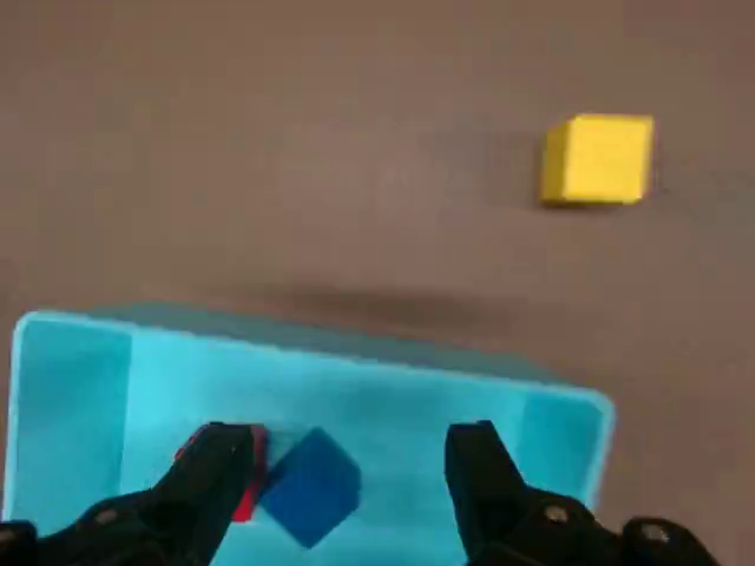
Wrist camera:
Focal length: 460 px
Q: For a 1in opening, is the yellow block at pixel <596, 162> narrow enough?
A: no
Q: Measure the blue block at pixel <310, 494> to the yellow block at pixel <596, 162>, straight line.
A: Around 10.8in, point to point.
